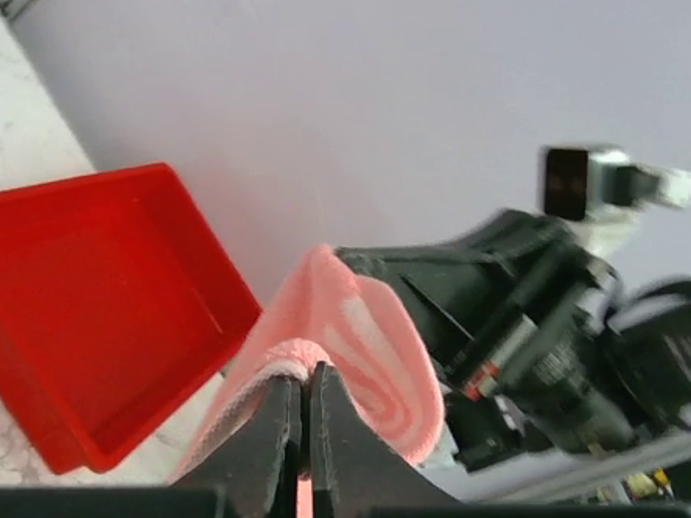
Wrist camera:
Q1. In this photo, does the point at (139, 19) lie less than 0.4 meters from the point the shot was taken from?
A1. No.

Q2. What's the range from the camera to the point at (45, 285)?
A2. Approx. 0.686 meters.

Q3. If you measured from the camera, would the point at (645, 394) or the point at (469, 209) be closer?
A3. The point at (645, 394).

Q4. Checking: how far is the point at (523, 0) from my camera right now?
A4. Approx. 0.770 meters.

